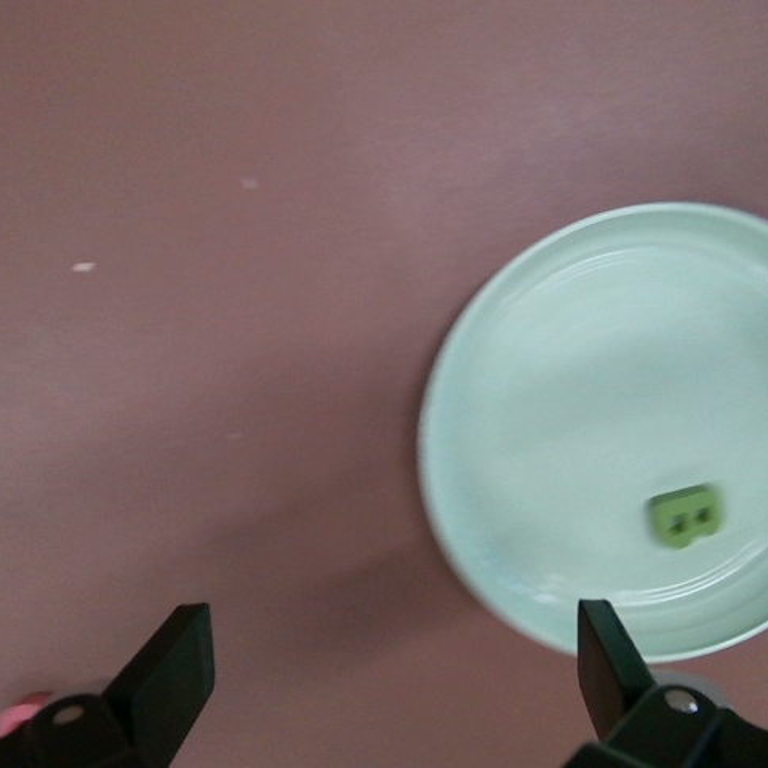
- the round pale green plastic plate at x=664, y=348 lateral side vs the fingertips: Right
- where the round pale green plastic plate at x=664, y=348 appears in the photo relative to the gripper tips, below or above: Above
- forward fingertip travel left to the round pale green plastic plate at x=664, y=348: 4.7 in
